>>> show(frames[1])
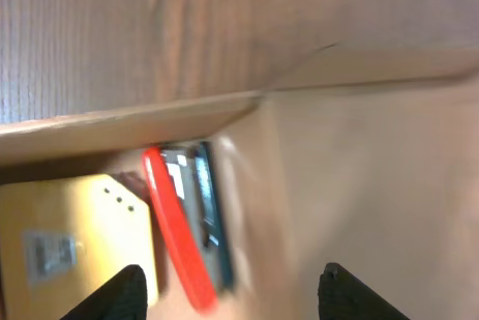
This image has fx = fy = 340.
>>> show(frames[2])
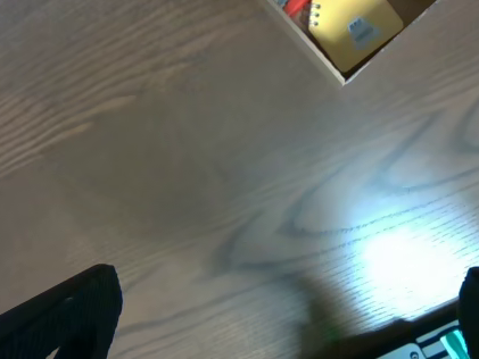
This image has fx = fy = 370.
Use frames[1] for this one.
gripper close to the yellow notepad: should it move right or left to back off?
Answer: right
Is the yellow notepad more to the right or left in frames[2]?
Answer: right
